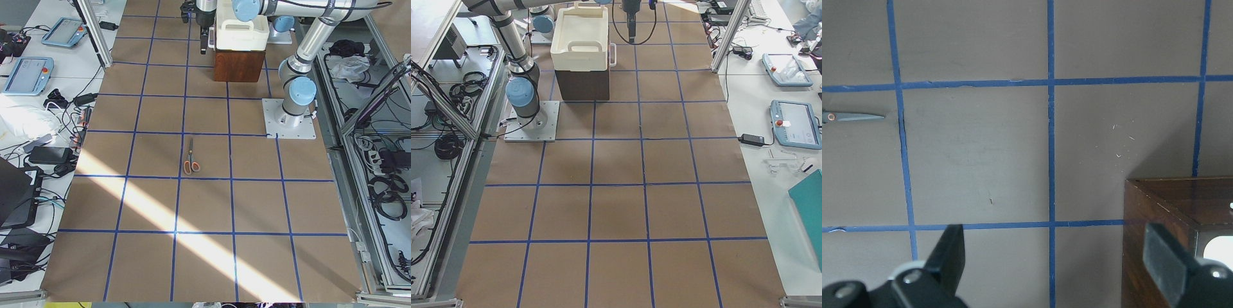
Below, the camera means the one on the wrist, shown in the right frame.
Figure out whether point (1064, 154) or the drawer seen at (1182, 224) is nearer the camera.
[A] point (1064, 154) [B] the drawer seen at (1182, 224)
[B]
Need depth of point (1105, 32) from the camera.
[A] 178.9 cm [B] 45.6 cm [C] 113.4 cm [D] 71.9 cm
[B]
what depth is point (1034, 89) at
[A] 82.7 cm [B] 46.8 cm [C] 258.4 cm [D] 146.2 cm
[B]
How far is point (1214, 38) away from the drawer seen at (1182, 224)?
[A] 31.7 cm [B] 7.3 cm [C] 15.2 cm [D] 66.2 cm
[A]
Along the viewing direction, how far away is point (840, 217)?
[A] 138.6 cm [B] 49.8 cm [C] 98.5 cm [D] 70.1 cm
[B]
